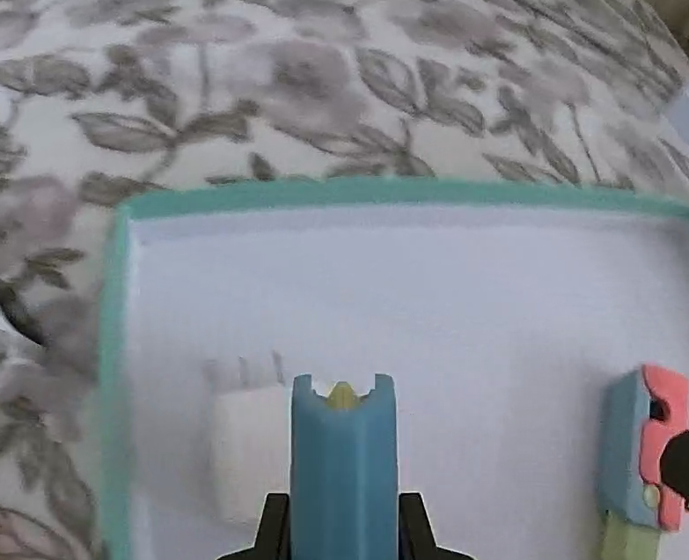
Out of the teal-rimmed tray at (115,329) and the blue plastic toy knife at (340,515), which one is the farther away?

The teal-rimmed tray is further away.

i need the depth for the surface at (108,1)
No need to be exact.

The surface at (108,1) sits about 304 mm away.

how far away is the surface at (254,229) from the camera in this shot
No need to be exact.

Depth: 225 mm.

how far behind the surface at (542,269), depth-wise, is the surface at (452,135)? No need to be exact.

Something like 37 mm.

Looking at this photo, what's the depth of the surface at (524,118)? No need to be exact.

About 292 mm from the camera.

does the camera sit more than 320 mm from the surface at (538,197)
Return a boolean.

False

